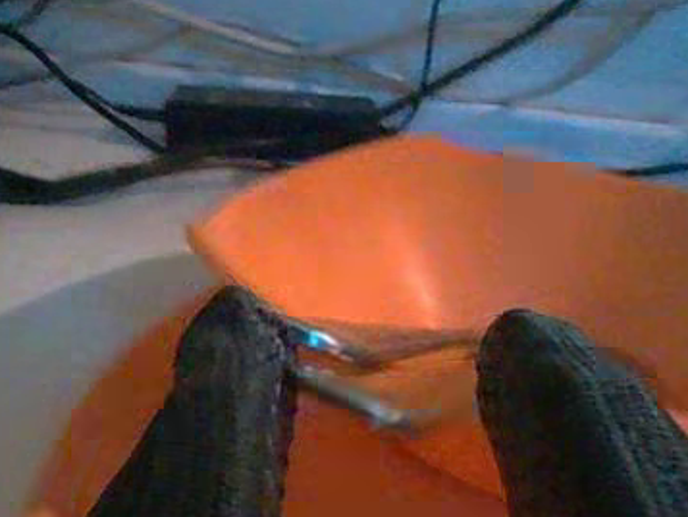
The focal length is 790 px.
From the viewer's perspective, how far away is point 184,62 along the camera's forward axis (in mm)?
514

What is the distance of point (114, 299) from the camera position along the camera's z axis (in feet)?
0.97

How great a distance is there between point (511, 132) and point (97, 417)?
36.9 centimetres

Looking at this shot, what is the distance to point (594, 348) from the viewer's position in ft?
0.28

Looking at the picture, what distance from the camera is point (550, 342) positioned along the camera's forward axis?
8.7cm

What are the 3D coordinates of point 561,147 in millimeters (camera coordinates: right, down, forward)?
(138, -70, 501)

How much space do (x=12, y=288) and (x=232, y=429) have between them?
258 millimetres

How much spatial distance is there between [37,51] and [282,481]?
1.550 feet

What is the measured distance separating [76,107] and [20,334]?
283 millimetres

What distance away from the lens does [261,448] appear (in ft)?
0.23

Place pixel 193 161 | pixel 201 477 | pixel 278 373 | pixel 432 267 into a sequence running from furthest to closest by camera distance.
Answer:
pixel 193 161
pixel 432 267
pixel 278 373
pixel 201 477

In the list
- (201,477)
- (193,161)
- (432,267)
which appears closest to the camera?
(201,477)

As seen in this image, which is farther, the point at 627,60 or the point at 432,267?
the point at 627,60

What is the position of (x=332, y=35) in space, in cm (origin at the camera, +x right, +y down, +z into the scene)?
(-0.8, -14.1, 49.9)

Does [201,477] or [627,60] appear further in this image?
[627,60]

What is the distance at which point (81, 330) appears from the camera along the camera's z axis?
273 mm

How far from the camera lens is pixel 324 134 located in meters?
0.47

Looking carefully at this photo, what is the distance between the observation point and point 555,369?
81mm

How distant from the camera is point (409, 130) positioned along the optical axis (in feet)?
1.66

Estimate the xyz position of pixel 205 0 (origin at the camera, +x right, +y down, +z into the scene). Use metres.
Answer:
(-0.089, -0.164, 0.501)

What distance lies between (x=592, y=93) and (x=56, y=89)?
34.9cm

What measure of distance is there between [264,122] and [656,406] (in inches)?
16.27
